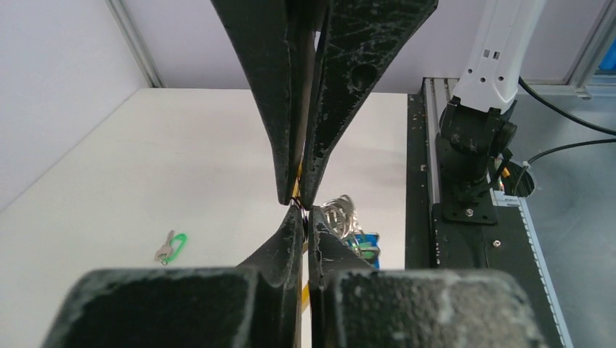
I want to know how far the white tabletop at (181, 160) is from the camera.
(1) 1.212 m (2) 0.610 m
(2)
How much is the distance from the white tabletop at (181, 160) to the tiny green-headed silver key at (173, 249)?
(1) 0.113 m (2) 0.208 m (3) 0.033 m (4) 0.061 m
(2)
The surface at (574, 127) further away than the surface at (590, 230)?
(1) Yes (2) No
(1)
